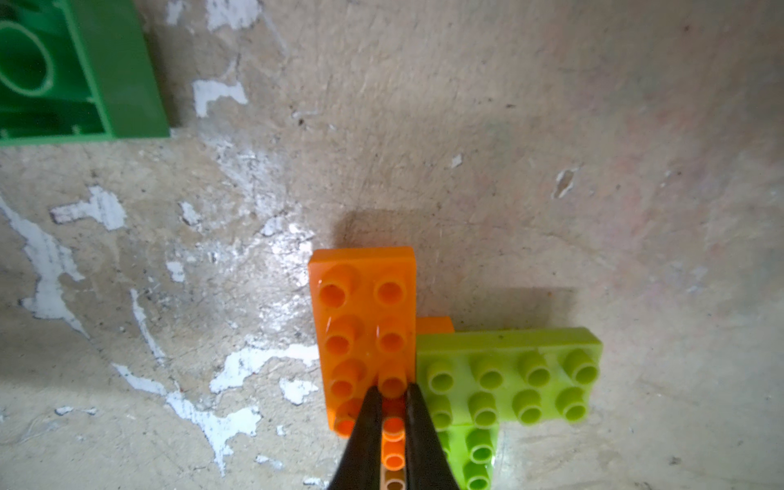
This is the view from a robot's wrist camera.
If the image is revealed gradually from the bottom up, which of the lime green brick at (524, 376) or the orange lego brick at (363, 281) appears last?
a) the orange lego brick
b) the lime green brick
a
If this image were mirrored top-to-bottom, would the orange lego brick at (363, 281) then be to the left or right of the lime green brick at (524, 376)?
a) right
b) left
b
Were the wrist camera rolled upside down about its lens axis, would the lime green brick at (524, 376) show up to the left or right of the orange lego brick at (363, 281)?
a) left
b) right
a
